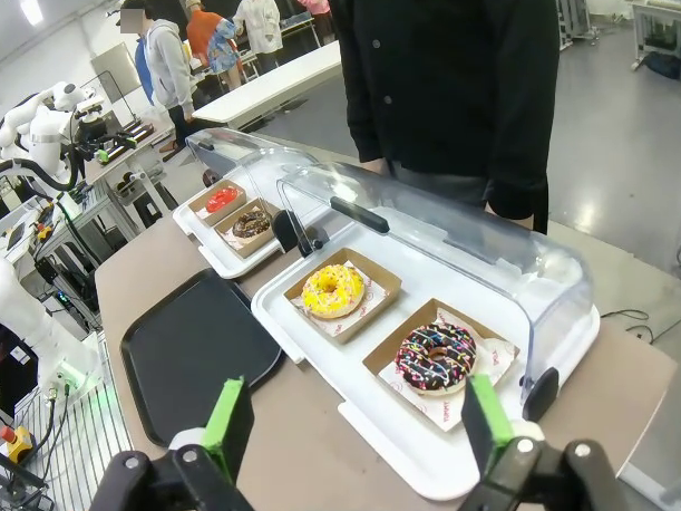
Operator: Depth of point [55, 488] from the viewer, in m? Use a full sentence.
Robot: The camera is separated from point [55, 488] by 0.682 meters.
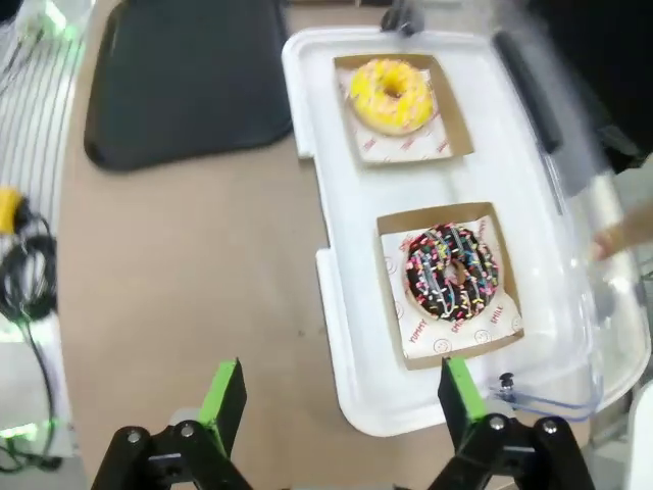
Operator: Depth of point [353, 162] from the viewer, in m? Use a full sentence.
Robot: The camera is separated from point [353, 162] by 0.345 meters.
